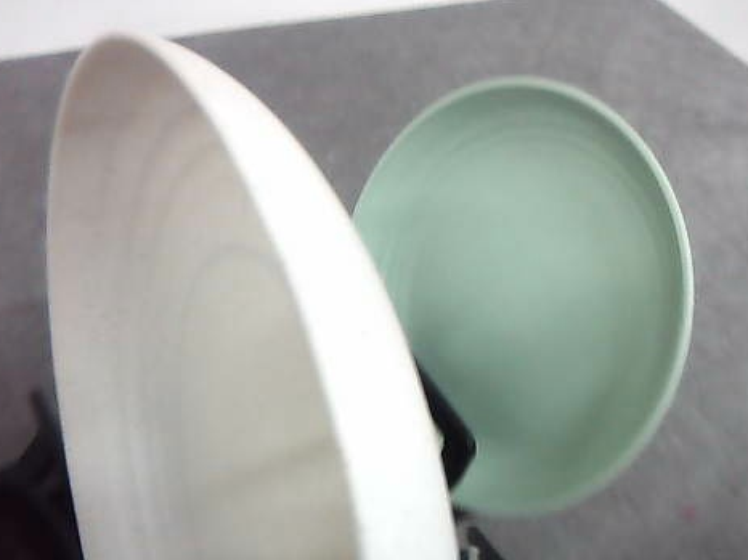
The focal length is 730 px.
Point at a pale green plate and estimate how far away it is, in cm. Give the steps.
Pixel: (520, 222)
Opposite edges: (470, 85), (611, 477)
Size in the image = √((611 - 470)² + (477 - 85)²) = 417 px
Actual size ≈ 19.3 cm
Distance = focal length × actual size / size in the image = 730 × 19.3 / 417 = 33.8 cm
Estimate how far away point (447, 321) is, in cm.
39.2
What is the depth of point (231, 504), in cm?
20.4
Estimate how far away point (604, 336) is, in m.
0.332
